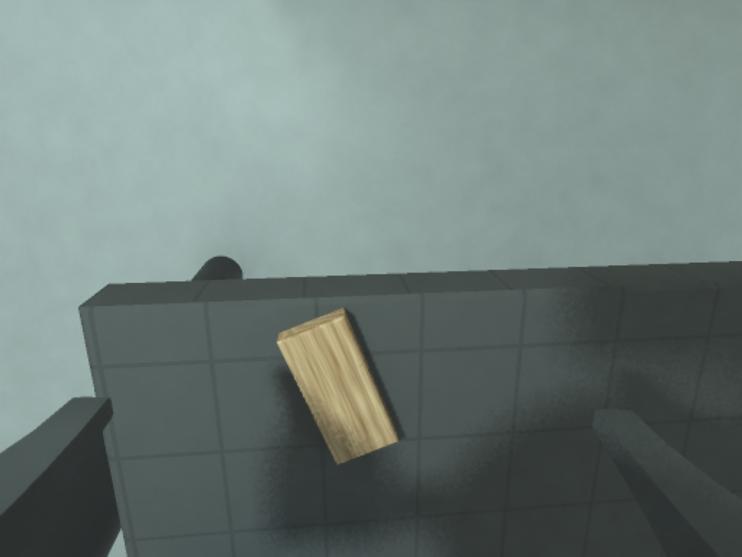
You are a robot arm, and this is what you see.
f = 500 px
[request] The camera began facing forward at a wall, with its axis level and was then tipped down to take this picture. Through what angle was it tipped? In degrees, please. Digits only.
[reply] 72
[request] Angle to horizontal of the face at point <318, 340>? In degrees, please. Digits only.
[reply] 0
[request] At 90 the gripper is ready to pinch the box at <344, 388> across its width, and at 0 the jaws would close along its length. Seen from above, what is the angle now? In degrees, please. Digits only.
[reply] 67
